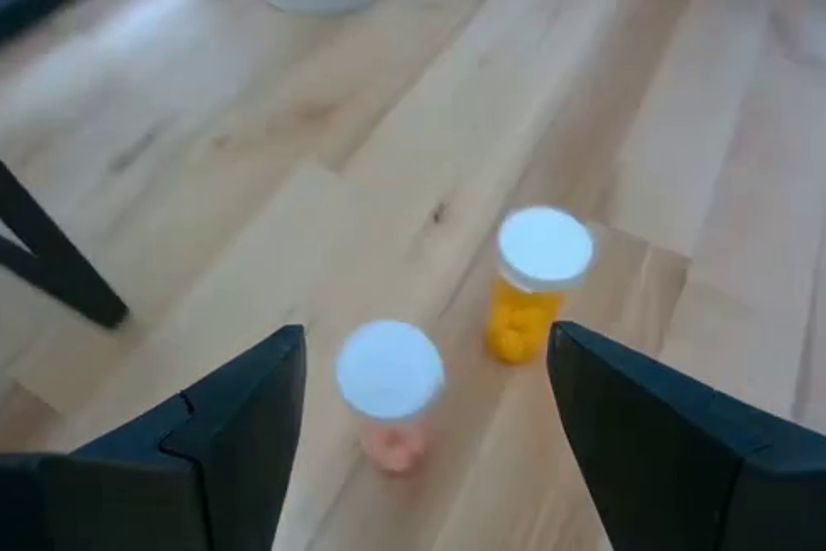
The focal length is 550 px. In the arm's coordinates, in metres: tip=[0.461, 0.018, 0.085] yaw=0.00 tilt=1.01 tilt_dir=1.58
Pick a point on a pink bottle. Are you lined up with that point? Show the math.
Pink bottle: at (392, 392)
Going straight down, the gripper lands at: (422, 400)
Gap right in the image ≈ -0.007 m
Gap up in the image ≈ 0.002 m
Image right, in the arm's axes = (cos(yaw), sin(yaw)) = (cos(0.00), sin(0.00)) = (1.000, 0.000)
Image up, in the arm's axes = (-sin(yaw), cos(yaw)) = (0.000, 1.000)
Move = gap right × image right + gap up × image up = -0.007 × (1.000, 0.000) + 0.002 × (0.000, 1.000) = (-0.007, 0.002) m
New position = tip + move = (0.461, 0.018) + (-0.007, 0.002) = (0.454, 0.020) m
Distance to move = √((-0.007)² + 0.002²) = 0.007 m
Lined up (within 0.02 m)? 0.007 < 0.02, so yes
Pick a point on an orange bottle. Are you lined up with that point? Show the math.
Orange bottle: at (536, 279)
Going straight down, the gripper lands at: (422, 400)
Gap right in the image ≈ 0.034 m
Gap up in the image ≈ 0.035 m
Image right, in the arm's axes = (cos(yaw), sin(yaw)) = (cos(0.00), sin(0.00)) = (1.000, 0.000)
Image up, in the arm's axes = (-sin(yaw), cos(yaw)) = (0.000, 1.000)
Move = gap right × image right + gap up × image up = 0.034 × (1.000, 0.000) + 0.035 × (0.000, 1.000) = (0.034, 0.035) m
New position = tip + move = (0.461, 0.018) + (0.034, 0.035) = (0.495, 0.053) m
Distance to move = √(0.034² + 0.035²) = 0.049 m
Lined up (within 0.02 m)? 0.049 ≥ 0.02, so no
